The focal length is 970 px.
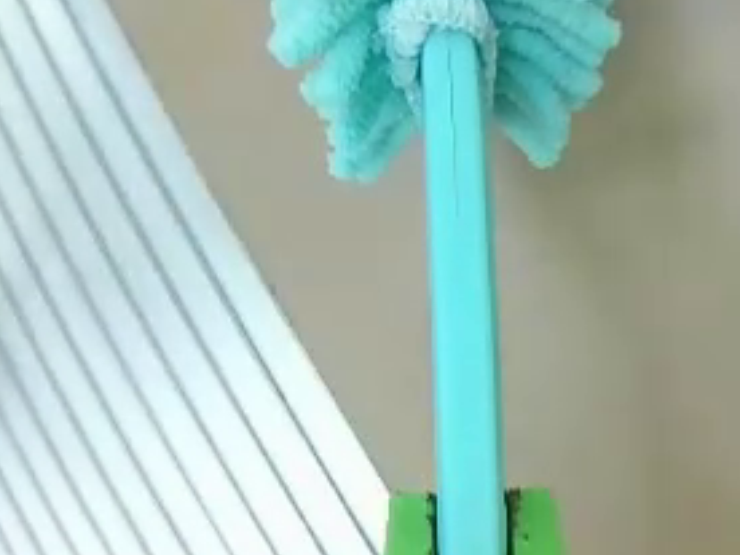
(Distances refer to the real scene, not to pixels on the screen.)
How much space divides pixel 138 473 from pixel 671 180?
406 millimetres

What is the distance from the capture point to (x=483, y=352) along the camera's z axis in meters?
0.13

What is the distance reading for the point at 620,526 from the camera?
0.35m

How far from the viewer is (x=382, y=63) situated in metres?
0.15

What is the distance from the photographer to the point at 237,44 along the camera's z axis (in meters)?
0.40

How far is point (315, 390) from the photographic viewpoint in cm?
55.2

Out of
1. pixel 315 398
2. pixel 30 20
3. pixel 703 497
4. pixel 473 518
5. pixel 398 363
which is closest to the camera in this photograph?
pixel 473 518

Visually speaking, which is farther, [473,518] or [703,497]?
[703,497]

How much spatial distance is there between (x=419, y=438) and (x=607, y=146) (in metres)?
0.14

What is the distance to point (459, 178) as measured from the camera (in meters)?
0.14

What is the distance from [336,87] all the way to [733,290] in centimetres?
22.2

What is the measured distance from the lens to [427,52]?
141 mm

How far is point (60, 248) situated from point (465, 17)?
52.2 cm

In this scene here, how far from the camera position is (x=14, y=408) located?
0.64m

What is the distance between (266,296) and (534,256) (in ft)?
0.77

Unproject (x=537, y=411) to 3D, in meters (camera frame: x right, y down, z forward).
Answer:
(0.063, 0.051, 0.361)

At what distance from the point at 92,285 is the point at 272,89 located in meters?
0.27

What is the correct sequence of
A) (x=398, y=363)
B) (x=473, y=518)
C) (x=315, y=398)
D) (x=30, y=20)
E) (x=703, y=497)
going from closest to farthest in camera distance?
1. (x=473, y=518)
2. (x=703, y=497)
3. (x=398, y=363)
4. (x=315, y=398)
5. (x=30, y=20)

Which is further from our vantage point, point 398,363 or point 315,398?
point 315,398

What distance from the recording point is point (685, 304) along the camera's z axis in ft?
1.10

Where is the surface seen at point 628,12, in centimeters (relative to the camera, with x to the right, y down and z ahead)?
(9.3, -9.6, 33.3)

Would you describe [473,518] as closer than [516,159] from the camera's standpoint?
Yes

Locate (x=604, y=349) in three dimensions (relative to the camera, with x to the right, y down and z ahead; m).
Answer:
(0.086, 0.027, 0.349)
